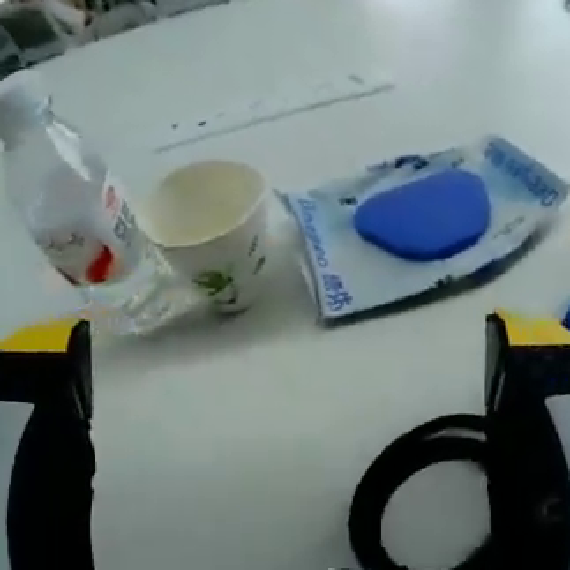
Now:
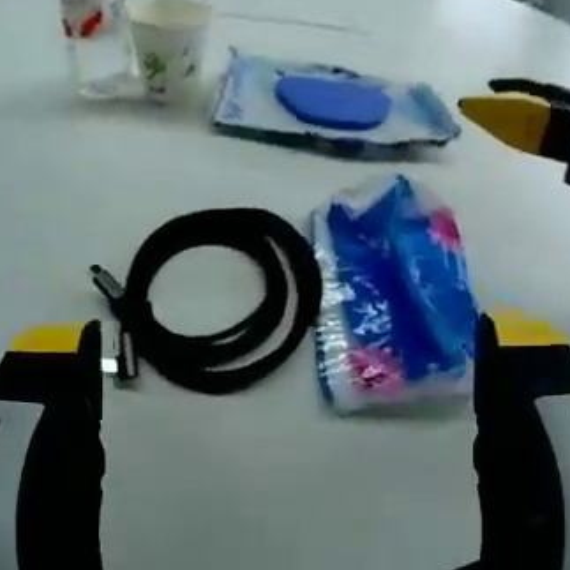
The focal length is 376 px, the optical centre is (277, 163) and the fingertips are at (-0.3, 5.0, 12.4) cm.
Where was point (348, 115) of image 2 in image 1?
[456, 229]
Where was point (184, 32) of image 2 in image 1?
[243, 233]
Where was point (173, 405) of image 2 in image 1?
out of view
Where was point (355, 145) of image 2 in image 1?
[490, 267]
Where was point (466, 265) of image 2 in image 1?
out of view
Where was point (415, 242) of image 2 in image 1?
out of view
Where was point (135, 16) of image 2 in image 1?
[156, 235]
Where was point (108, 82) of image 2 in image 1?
[151, 301]
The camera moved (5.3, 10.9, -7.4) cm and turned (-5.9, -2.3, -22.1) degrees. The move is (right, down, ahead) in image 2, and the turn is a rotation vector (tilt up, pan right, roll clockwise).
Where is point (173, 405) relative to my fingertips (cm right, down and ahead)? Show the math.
In image 1: out of view, so can't triangulate
Estimated depth ≈ 15.1 cm
Right of the camera ≈ -5.1 cm
Down from the camera ≈ 11.9 cm
Offset = (right, down, depth) − fingertips = (-5.1, 11.9, 15.1) − (-0.3, 5.0, 12.4) = (-4.8, 6.9, 2.7) cm
Between the fingers? no
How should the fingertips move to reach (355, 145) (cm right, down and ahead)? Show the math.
In image 1: (490, 267)
Lens distortion: too large to triangulate
Estimated depth ≈ 29.4 cm
Right of the camera = (x − centre x) × depth / focal length = (355 − 277) × 29.4 / 376 = 6.1 cm
Down from the camera = (y − centre y) × depth / focal length = (145 − 163) × 29.4 / 376 = -1.4 cm
Offset = (right, down, depth) − fingertips = (6.1, -1.4, 29.4) − (-0.3, 5.0, 12.4) = (6.4, -6.4, 17.0) cm
Between the fingers? no
